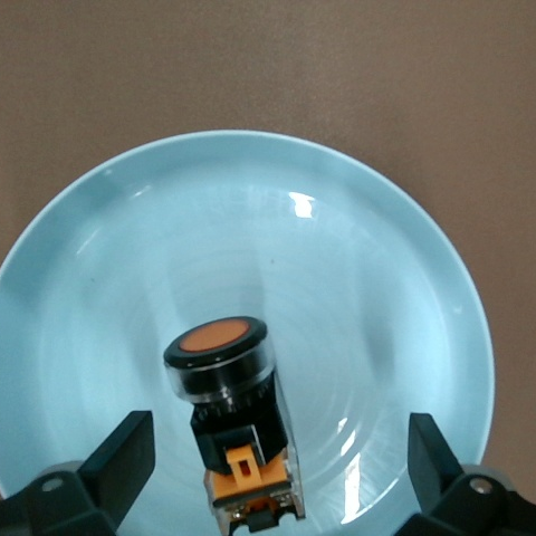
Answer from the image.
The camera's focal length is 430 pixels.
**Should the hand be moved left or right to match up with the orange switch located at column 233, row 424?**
Left.

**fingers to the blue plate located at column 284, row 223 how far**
About 81 millimetres.

